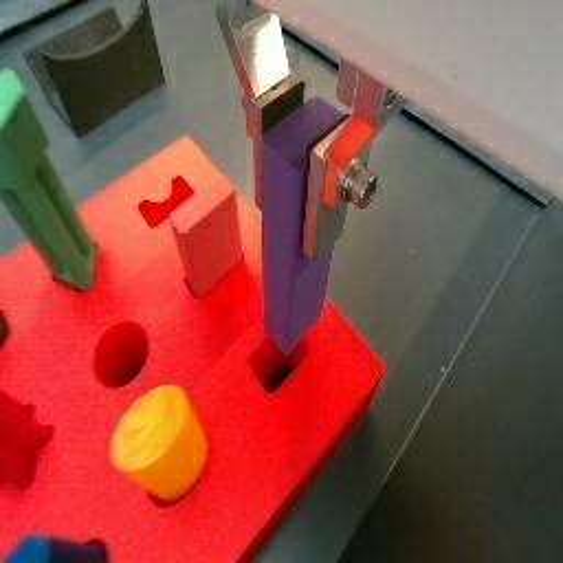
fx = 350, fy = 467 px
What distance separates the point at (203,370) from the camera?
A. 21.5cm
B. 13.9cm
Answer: A. 21.5cm
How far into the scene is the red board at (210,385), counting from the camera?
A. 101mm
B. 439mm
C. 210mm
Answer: C. 210mm
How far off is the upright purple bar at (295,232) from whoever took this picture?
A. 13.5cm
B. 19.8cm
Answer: A. 13.5cm
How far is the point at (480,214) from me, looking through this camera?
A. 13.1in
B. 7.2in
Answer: A. 13.1in
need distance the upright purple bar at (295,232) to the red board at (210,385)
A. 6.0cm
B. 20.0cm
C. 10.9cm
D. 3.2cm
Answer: C. 10.9cm
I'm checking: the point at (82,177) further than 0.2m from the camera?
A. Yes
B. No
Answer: A. Yes
